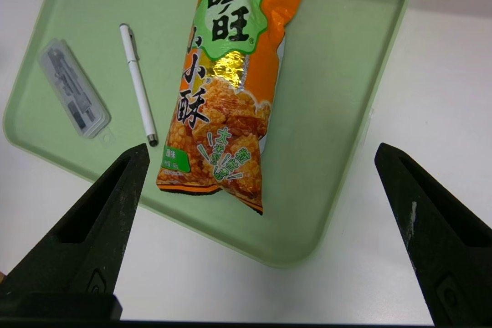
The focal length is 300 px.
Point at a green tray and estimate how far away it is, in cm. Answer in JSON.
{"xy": [341, 31], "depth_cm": 23.9}
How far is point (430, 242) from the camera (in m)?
0.082
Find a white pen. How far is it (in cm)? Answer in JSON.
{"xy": [125, 30], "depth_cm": 30.4}
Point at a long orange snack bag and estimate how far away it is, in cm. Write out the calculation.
Pixel: (216, 139)
Edges: (179, 89), (271, 105)
Apparent size = √((271 − 179)² + (105 − 89)²) = 93 px
True size ≈ 7.1 cm
Depth = focal length × true size / apparent size = 300 × 7.1 / 93 = 22.9 cm
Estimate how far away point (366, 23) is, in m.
0.233
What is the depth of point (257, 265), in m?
0.241
